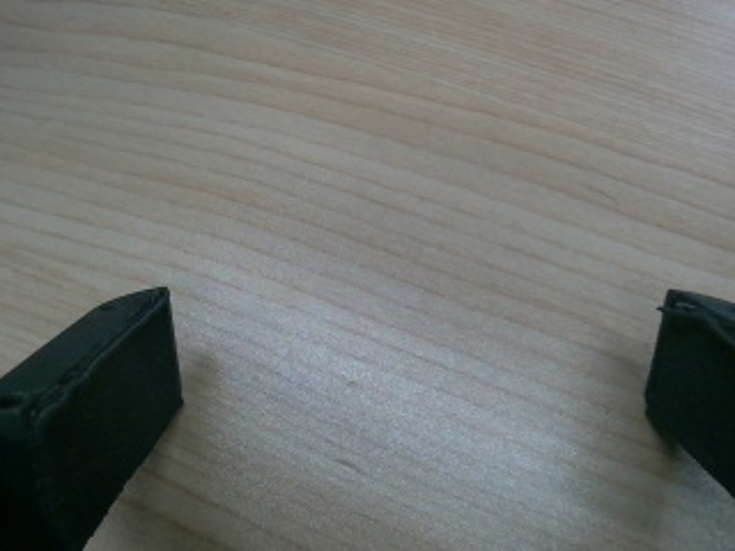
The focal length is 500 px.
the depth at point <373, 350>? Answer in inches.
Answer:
About 4.0 in
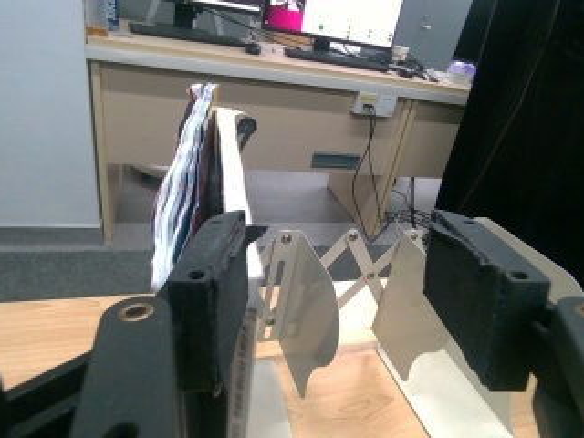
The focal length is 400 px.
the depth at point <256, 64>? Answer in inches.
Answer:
About 54.0 in
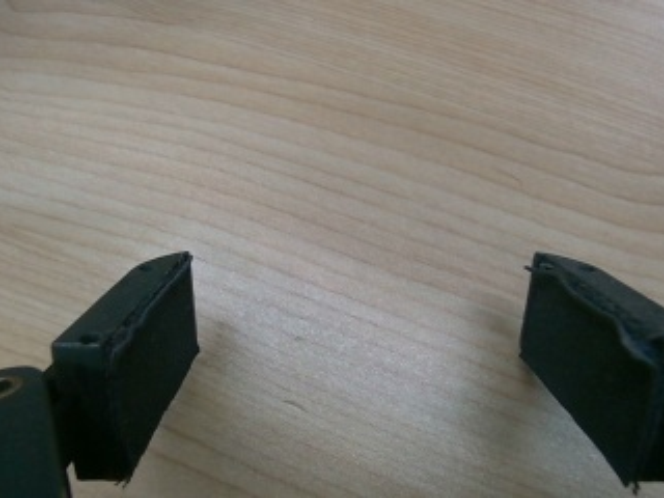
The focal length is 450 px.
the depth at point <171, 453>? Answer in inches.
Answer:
About 3.8 in
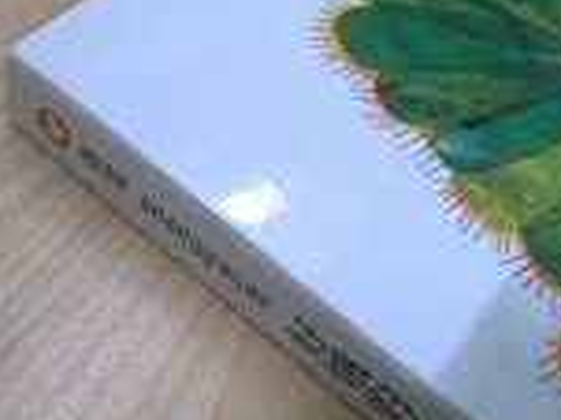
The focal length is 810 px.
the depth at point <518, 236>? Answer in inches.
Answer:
About 4.6 in
